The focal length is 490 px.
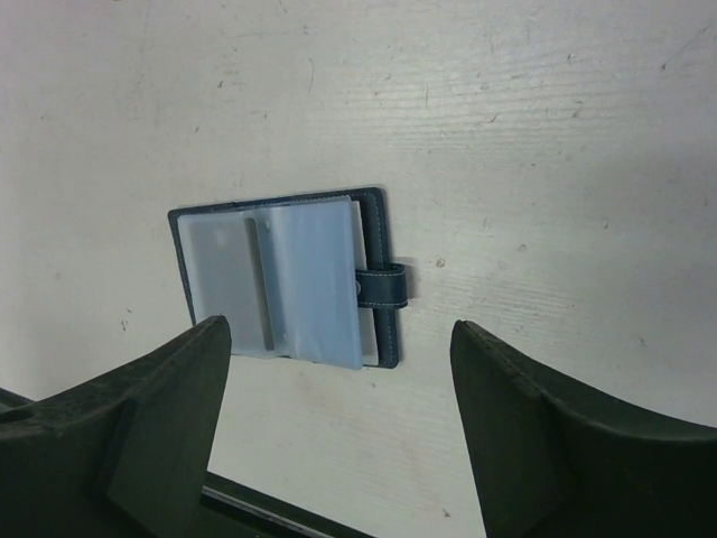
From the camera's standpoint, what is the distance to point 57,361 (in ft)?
1.449

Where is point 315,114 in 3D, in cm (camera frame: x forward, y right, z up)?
(27.6, -2.5, 8.8)

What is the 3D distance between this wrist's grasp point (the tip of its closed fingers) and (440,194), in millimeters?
130

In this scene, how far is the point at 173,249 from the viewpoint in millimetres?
347

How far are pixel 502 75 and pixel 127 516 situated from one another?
0.748ft

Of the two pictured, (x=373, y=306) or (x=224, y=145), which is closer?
(x=373, y=306)

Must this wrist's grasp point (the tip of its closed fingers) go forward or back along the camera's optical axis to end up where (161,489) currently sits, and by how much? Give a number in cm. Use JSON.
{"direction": "back", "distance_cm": 5.6}

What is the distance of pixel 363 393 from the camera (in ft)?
0.999

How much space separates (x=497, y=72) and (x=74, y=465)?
0.757ft

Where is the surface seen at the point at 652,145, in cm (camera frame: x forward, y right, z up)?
(21.2, 12.7, 5.4)

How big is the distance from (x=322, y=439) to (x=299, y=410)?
24 mm

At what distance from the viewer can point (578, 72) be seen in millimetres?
217

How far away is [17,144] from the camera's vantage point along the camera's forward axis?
39.6 centimetres

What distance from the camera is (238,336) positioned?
0.324 meters

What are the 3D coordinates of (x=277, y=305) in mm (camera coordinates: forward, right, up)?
(303, -51, -23)

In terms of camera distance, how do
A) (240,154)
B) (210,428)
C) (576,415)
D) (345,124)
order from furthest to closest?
(240,154)
(345,124)
(210,428)
(576,415)

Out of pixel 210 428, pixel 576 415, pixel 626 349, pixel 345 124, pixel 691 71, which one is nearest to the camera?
pixel 576 415

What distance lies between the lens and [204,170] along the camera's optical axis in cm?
31.9

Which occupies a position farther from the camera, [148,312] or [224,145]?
[148,312]

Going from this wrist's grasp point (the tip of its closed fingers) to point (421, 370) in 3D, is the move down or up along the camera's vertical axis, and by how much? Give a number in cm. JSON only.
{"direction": "down", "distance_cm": 4.1}

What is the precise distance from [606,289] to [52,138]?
1.326ft

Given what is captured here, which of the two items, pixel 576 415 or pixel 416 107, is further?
pixel 416 107

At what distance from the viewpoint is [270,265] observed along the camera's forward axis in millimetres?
300

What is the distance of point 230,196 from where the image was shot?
315 millimetres

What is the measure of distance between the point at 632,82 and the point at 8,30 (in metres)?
0.437

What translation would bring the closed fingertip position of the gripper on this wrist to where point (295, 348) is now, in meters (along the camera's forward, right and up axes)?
(0.154, -0.033, -0.031)

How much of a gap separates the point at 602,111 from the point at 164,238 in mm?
285
